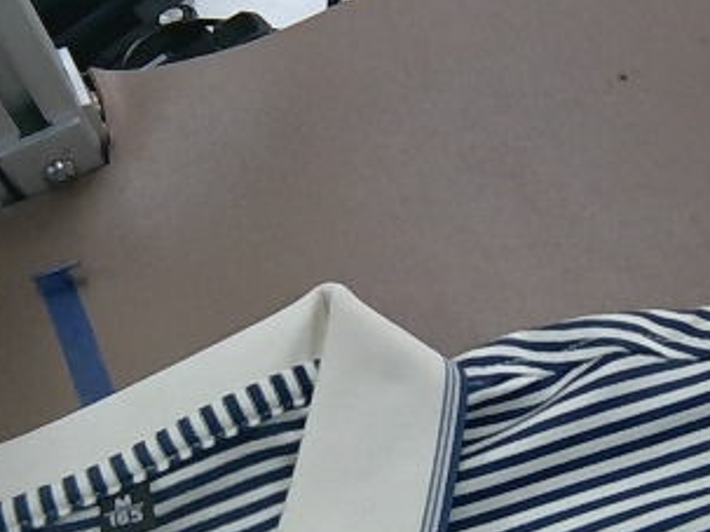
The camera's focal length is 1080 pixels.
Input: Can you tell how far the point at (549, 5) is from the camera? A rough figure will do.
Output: 37 cm
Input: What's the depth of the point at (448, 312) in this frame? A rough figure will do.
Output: 31 cm
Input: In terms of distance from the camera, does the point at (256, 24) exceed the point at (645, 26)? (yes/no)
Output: Yes
